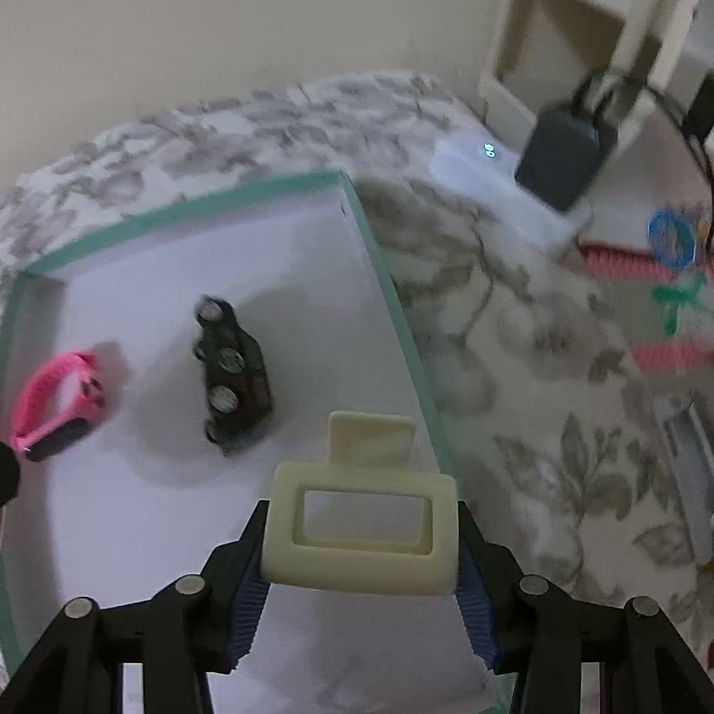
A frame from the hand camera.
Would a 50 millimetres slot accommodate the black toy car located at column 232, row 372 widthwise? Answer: Yes
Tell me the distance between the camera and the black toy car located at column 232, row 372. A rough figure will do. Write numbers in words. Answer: One hundred fifty-six millimetres
